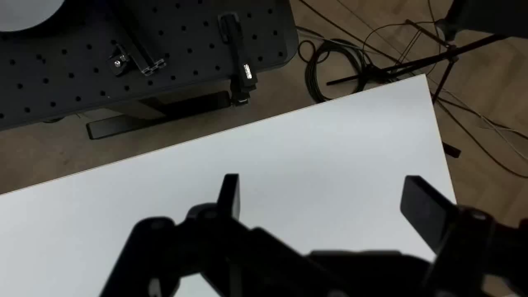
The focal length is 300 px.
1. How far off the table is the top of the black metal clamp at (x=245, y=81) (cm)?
25.7cm
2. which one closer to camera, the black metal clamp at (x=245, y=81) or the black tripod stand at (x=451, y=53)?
the black metal clamp
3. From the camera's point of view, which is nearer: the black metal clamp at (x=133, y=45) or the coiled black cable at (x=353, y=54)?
the black metal clamp
